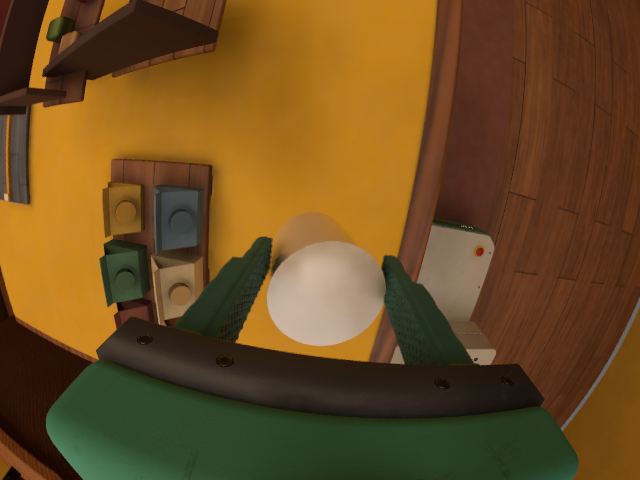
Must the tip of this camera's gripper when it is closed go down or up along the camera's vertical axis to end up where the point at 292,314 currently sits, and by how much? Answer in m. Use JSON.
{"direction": "down", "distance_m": 0.031}

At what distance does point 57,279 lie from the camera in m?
0.45

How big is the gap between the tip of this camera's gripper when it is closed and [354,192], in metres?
0.20

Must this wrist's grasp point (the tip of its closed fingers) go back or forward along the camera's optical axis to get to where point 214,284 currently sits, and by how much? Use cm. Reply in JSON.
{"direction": "back", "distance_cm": 8.3}

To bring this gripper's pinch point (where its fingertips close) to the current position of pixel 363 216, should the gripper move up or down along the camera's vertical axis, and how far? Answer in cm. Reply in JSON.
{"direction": "up", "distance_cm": 4.8}

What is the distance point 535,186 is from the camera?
3.600 ft

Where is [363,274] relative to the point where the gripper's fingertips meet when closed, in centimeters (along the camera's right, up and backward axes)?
(2.2, -0.6, 3.1)

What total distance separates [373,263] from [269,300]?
68 millimetres

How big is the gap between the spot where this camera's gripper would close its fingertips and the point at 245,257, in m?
0.07

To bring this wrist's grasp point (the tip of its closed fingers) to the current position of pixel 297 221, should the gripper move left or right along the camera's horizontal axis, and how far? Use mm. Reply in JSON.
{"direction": "left", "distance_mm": 22}

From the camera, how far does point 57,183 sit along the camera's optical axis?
0.39 meters

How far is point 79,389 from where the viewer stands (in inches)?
1.68

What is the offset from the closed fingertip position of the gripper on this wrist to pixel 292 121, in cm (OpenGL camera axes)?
(-4.1, 17.1, -15.1)

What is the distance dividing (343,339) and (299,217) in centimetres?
10.3

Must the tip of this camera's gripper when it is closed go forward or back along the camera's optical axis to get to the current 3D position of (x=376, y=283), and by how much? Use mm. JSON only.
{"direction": "back", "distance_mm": 27}

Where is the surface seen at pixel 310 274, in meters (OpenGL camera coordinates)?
(-0.006, -0.020, -0.171)

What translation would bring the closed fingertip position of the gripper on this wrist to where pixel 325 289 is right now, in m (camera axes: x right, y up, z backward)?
(-0.001, -0.015, 0.031)

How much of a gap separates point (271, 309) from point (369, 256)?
6.9 centimetres

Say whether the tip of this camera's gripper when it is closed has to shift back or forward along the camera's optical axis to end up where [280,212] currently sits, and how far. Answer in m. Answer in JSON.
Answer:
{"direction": "forward", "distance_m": 0.189}

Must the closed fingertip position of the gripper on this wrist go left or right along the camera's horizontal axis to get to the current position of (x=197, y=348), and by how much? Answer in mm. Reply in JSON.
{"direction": "left", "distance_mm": 37}
